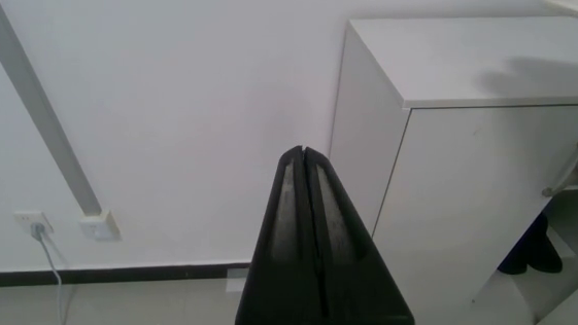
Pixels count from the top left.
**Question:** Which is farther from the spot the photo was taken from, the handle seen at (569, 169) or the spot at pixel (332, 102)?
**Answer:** The farther one is the spot at pixel (332, 102).

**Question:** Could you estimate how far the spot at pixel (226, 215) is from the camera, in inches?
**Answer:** 31.8 in, roughly.

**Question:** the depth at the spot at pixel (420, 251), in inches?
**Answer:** Its depth is about 19.5 in.

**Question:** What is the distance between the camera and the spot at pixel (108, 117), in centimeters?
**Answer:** Roughly 61.0 cm.

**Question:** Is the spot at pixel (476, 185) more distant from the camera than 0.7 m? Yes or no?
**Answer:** no

